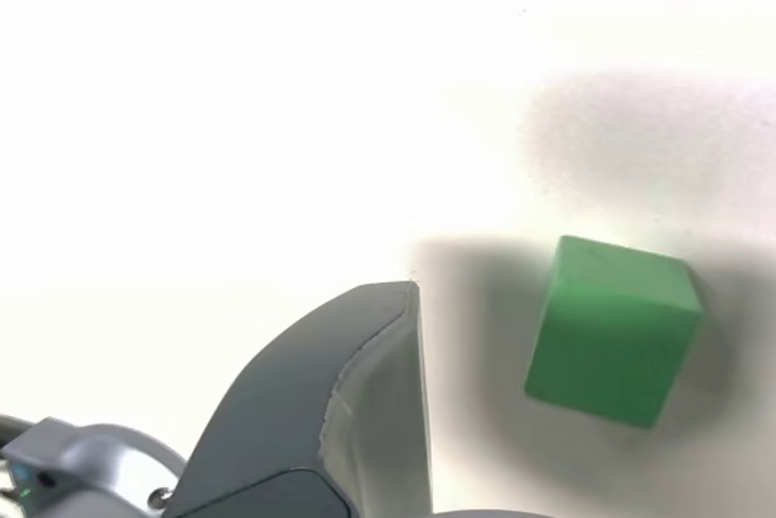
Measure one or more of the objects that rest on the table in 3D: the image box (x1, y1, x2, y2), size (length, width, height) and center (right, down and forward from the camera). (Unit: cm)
- green cube: [525, 237, 702, 426]; [4.0, 3.9, 4.0]; [6.7, 1.9, 17.2] cm

